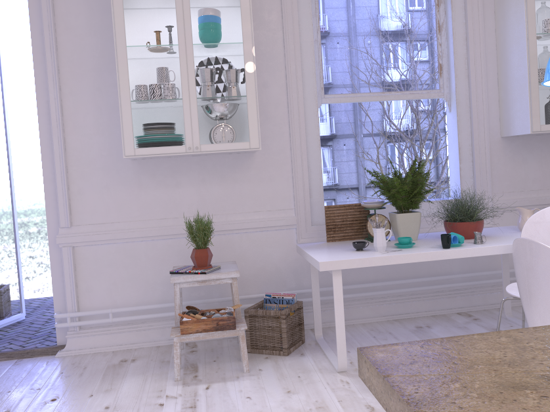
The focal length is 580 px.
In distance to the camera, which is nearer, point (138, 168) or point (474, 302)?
point (138, 168)

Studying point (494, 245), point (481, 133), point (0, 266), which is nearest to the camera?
point (494, 245)

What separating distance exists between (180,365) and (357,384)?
1053mm

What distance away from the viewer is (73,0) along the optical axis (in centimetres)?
375

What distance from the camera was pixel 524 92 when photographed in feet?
12.6

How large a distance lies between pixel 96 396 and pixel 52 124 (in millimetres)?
1734

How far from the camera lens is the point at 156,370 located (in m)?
3.41

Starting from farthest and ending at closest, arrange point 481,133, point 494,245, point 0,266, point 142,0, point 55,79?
point 0,266 > point 481,133 > point 55,79 > point 142,0 > point 494,245

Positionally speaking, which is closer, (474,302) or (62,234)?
(62,234)

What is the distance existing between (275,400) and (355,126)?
512 centimetres

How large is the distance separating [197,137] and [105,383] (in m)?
1.49

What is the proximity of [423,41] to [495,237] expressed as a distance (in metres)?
1.61

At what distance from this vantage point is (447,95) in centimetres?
424

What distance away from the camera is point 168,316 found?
3.89 metres

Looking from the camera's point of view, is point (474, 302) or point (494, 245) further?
point (474, 302)

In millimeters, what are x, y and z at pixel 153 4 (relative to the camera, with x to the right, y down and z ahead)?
(-717, -1191, 3434)

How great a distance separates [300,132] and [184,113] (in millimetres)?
874

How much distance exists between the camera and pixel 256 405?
2.79 meters

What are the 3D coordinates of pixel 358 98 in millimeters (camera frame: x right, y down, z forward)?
(598, -773, 4160)

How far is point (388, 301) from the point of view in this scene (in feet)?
13.5

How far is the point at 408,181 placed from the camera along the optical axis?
3511 mm

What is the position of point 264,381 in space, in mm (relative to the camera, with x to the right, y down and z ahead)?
(-56, 926, 3098)

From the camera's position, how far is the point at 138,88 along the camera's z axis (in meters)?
3.45
